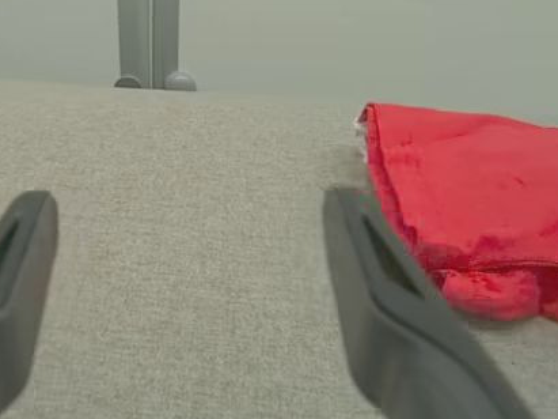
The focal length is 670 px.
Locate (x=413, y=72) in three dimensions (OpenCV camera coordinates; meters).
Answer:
(0.148, -0.155, 0.780)

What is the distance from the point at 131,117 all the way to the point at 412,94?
1.506ft

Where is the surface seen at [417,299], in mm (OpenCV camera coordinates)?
(17, 11, 89)

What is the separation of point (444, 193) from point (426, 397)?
24.9 cm

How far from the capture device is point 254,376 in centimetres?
25.6

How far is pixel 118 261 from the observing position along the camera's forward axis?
0.294 meters

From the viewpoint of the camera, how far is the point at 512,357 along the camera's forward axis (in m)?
0.285

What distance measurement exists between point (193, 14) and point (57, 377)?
577mm

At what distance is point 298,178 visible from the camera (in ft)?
1.214

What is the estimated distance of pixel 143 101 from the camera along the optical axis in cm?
43.3

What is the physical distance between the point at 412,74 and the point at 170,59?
0.276 metres

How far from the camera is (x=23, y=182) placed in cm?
33.6

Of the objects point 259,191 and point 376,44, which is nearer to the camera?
point 259,191

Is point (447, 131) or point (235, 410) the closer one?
point (235, 410)

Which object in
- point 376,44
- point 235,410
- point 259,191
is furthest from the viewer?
point 376,44

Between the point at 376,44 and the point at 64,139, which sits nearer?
the point at 64,139

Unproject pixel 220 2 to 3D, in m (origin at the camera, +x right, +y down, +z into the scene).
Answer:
(-0.065, -0.232, 0.736)

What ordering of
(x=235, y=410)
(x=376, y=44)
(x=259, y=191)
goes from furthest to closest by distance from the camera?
(x=376, y=44)
(x=259, y=191)
(x=235, y=410)

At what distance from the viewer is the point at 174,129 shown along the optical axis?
401mm

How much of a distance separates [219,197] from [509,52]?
53.0 cm

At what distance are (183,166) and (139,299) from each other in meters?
0.108

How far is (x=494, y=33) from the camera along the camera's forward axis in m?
0.753

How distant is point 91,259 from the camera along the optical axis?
0.293m
